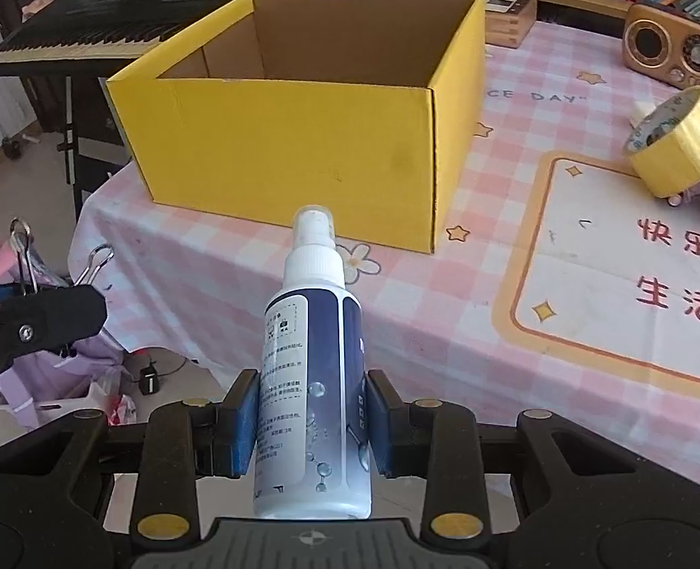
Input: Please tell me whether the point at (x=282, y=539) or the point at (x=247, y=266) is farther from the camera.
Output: point at (x=247, y=266)
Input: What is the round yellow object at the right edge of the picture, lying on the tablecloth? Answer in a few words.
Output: a roll of tape
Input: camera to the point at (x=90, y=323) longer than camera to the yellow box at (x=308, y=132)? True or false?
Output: False
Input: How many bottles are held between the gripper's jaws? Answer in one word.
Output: One
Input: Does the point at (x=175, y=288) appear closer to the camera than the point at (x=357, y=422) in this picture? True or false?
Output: False
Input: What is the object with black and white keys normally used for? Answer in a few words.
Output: playing music
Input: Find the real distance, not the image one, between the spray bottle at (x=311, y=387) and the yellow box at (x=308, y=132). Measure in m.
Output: 0.198
